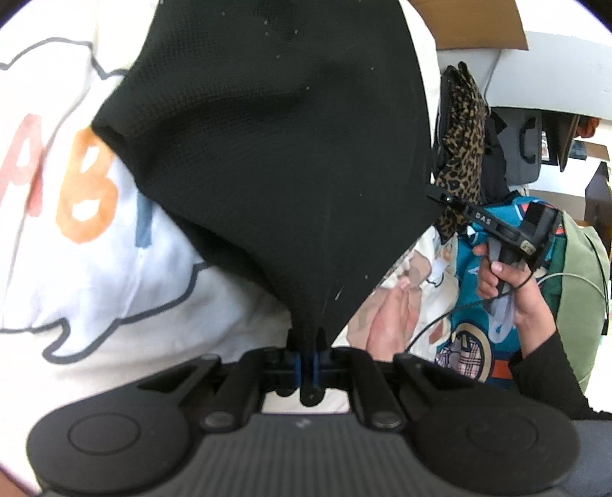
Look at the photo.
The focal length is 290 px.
Q: Which is farther from the spot the photo was taken from, the spot at pixel (410, 297) or the spot at pixel (183, 225)? Format: JSON
A: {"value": "spot at pixel (410, 297)"}
Q: Find the depth of the spot at pixel (322, 372). Answer in mm. Format: JSON
A: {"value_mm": 103}
Q: The spot at pixel (183, 225) and the spot at pixel (410, 297): distance in mm? Format: JSON
A: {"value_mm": 332}
Q: Determine whether the spot at pixel (479, 289) is positioned at a distance of less than 200 mm from the camera. Format: JSON
A: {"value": false}
Q: What's the camera depth reading for the spot at pixel (205, 66) in mm? Format: JSON
A: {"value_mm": 110}
